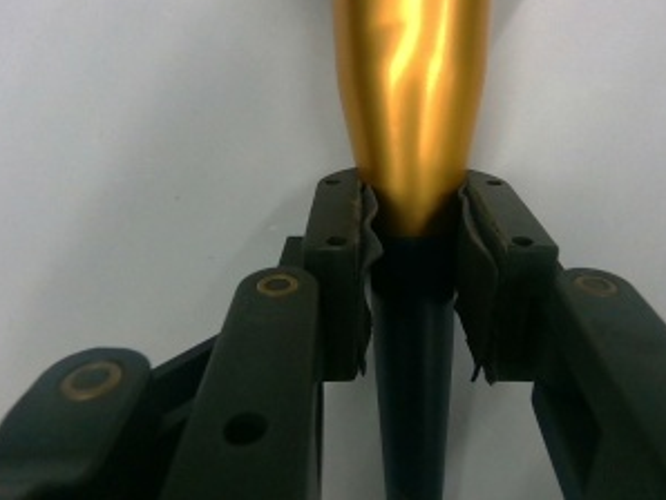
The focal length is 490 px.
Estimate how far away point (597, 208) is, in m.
0.11
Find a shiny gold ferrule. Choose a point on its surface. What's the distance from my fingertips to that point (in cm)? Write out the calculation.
Where the fingertips would meet: pixel (421, 241), depth ≈ 11.2 cm
Shiny gold ferrule: pixel (412, 10), depth ≈ 7.6 cm
Ahead = object depth − fingertip depth = 7.6 − 11.2 = -3.6 cm
Right of the fingertips ≈ -0.4 cm
Down from the fingertips ≈ -3.7 cm
Straight-line distance = √(ahead² + right² + down²) = √((-3.6)² + (-0.4)² + (-3.7)²) = 5.2 cm
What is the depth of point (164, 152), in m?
0.11
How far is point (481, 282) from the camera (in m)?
0.08
